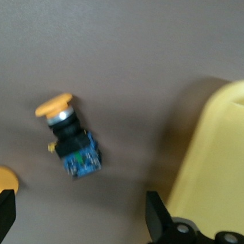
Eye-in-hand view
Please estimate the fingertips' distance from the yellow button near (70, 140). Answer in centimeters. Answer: 5.5 centimetres.
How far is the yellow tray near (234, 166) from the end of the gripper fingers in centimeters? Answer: 16.7 centimetres.
